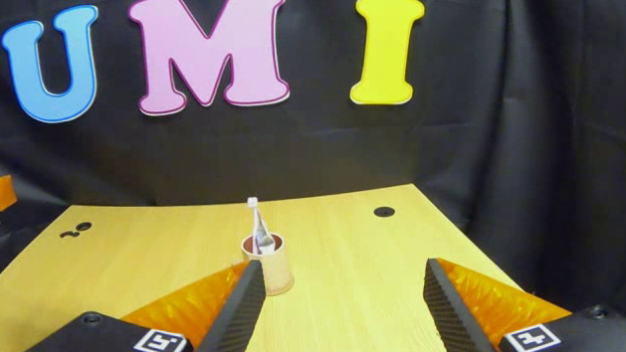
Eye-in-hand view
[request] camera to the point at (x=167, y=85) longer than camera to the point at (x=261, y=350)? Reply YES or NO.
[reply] YES.
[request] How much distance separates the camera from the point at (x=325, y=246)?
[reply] ~0.704 meters.
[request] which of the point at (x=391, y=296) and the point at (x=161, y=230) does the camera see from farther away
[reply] The point at (x=161, y=230).
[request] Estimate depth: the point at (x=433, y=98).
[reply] ~0.792 meters.
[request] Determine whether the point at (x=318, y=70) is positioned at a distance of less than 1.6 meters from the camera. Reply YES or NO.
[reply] YES.
